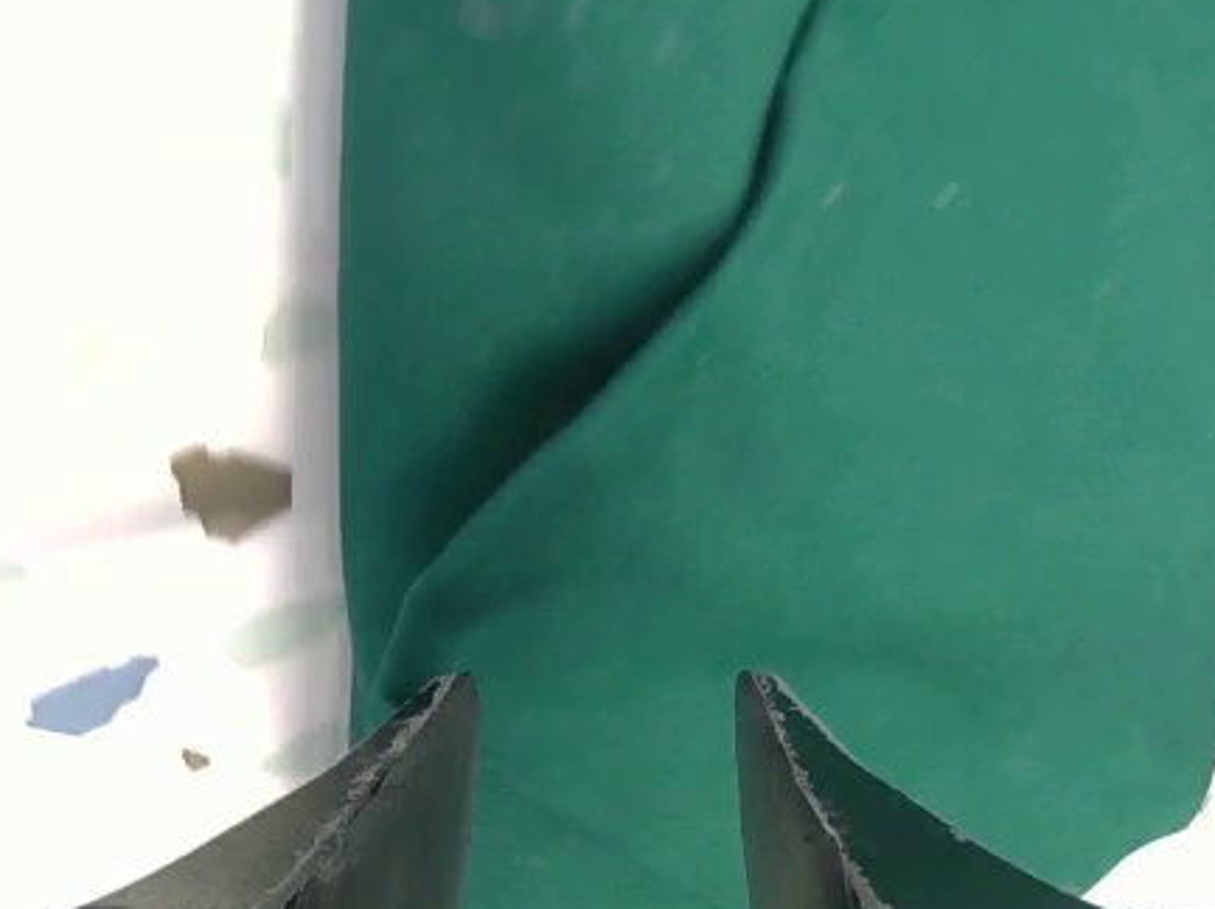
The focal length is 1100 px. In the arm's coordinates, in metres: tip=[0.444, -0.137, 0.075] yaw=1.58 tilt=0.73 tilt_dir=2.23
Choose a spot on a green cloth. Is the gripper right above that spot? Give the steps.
Green cloth: at (840, 194)
Spot straight below the gripper: (461, 562)
Gap right in the picture ≈ 0.076 m
Gap up in the picture ≈ 0.053 m
Picture right, in the arm's axes = (cos(yaw), sin(yaw)) = (cos(1.58), sin(1.58)) = (-0.009, 1.000)
Picture up, in the arm's axes = (-sin(yaw), cos(yaw)) = (-1.000, -0.009)
Move = gap right × picture right + gap up × picture up = 0.076 × (-0.009, 1.000) + 0.053 × (-1.000, -0.009) = (-0.054, 0.076) m
New position = tip + move = (0.444, -0.137) + (-0.054, 0.076) = (0.390, -0.061) m
Distance to move = √((-0.054)² + 0.076²) = 0.093 m
Lined up (within 0.02 m)? 0.093 ≥ 0.02, so no
